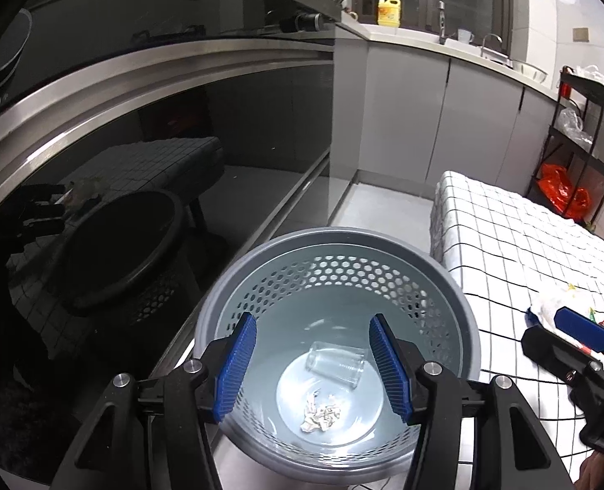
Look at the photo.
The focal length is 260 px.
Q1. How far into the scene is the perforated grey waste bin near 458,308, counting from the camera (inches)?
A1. 8.4 in

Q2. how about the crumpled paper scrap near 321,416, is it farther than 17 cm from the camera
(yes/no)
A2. yes

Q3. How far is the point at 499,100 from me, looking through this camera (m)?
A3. 0.698 m

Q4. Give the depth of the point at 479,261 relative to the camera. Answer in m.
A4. 0.285 m

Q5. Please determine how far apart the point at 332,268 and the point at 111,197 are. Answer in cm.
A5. 26.6 cm

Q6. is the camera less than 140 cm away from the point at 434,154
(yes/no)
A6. yes

